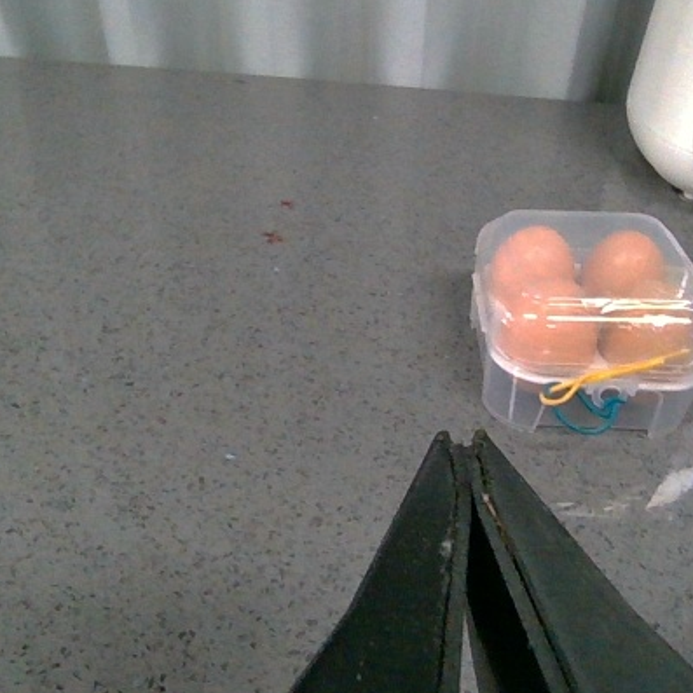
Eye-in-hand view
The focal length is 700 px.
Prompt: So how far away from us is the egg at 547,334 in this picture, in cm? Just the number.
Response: 29.0

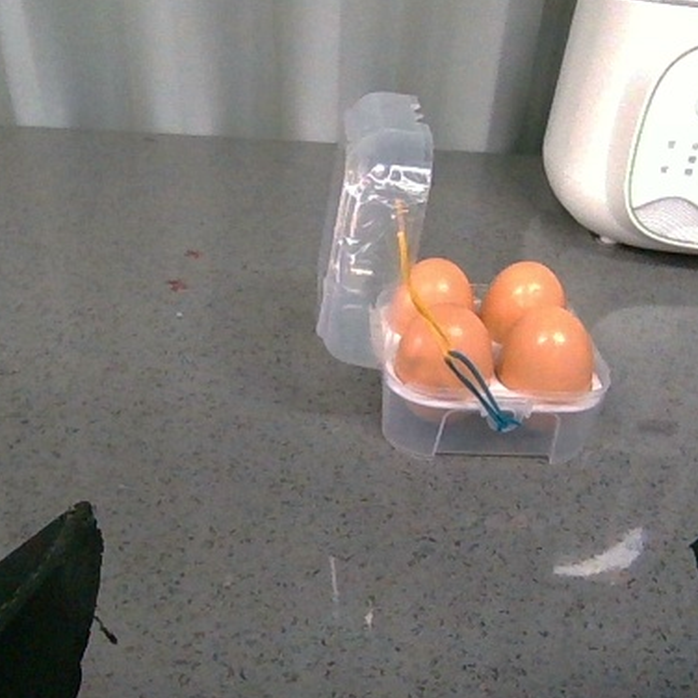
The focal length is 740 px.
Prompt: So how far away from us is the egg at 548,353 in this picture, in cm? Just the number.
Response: 31.3

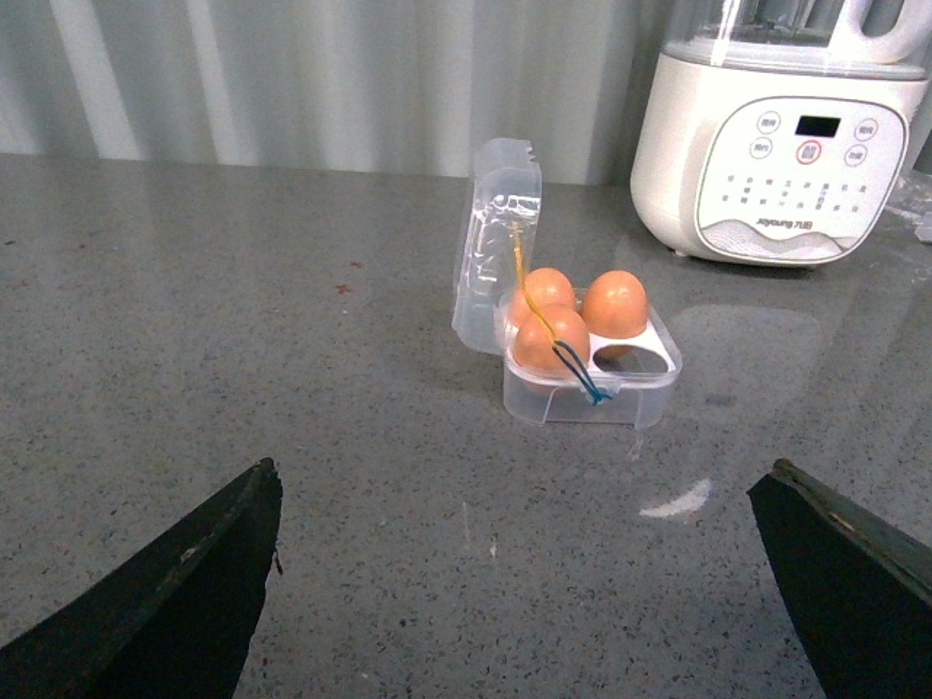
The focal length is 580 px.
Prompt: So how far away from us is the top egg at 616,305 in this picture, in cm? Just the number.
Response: 34.5

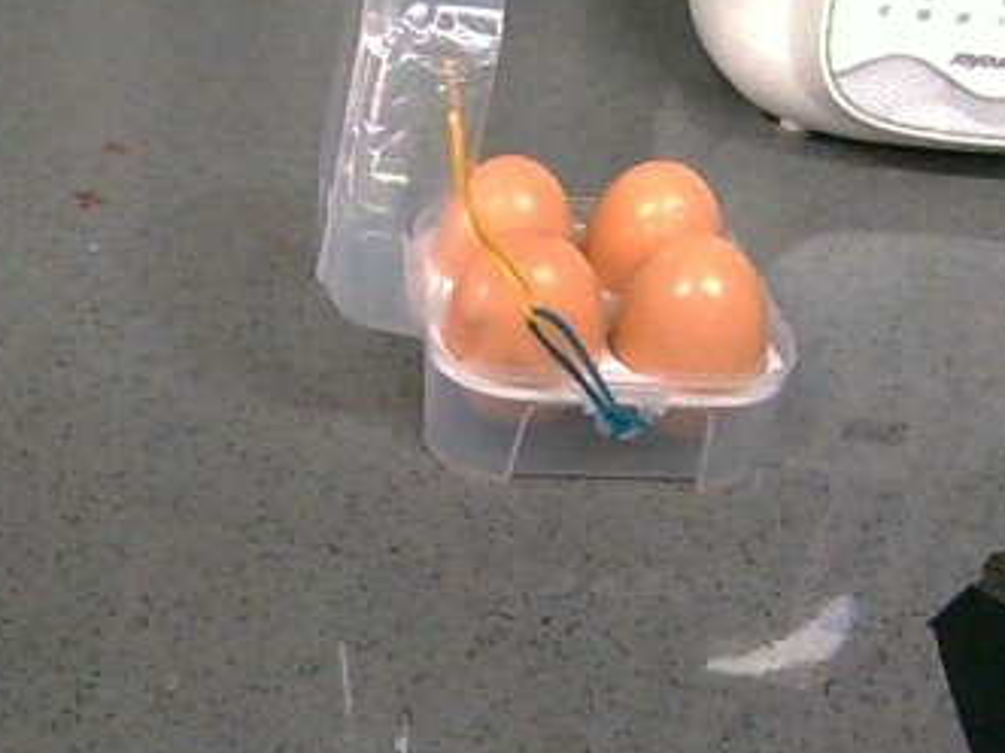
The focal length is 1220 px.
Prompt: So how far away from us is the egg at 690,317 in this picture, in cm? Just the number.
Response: 31.4

